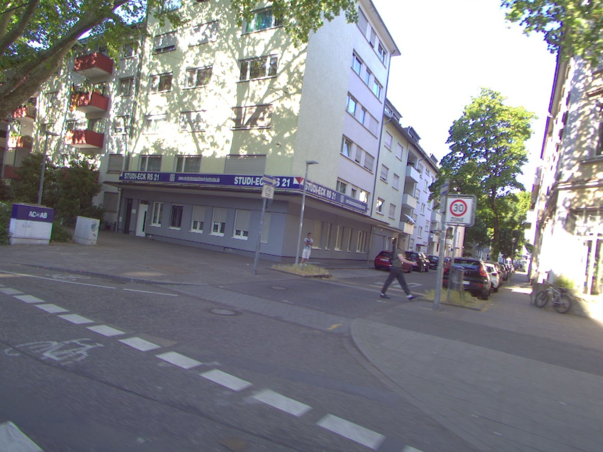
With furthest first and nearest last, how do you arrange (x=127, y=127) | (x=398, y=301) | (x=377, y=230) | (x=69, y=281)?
1. (x=377, y=230)
2. (x=127, y=127)
3. (x=398, y=301)
4. (x=69, y=281)

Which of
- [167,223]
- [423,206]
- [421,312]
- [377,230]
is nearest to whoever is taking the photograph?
[421,312]

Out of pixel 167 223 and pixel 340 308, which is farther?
pixel 167 223

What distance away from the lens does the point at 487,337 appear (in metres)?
7.54

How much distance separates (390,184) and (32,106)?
1404 inches

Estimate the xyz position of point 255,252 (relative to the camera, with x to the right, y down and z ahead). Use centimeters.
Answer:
(-253, 138, 2026)

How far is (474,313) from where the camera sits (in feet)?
34.8

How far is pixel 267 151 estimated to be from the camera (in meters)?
20.6

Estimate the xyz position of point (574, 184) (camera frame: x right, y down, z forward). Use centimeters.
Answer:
(1065, -154, 1471)

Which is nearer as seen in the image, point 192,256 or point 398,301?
point 398,301

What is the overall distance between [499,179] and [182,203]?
21.5 metres

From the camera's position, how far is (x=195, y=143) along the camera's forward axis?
2358 centimetres

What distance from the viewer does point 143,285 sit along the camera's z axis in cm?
899

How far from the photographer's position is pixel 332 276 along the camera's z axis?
659 inches

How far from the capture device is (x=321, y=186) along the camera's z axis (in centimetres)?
1933

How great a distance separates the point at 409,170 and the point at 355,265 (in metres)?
16.1

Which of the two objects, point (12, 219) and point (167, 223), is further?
point (167, 223)

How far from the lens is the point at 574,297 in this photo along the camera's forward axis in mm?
13317

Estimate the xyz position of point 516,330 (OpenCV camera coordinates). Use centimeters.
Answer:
(501, 235, 869)

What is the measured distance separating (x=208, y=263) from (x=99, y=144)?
1971 centimetres

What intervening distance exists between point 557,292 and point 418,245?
1262 inches

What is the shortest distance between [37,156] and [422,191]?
40089 mm

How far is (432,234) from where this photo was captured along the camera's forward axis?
50258 millimetres
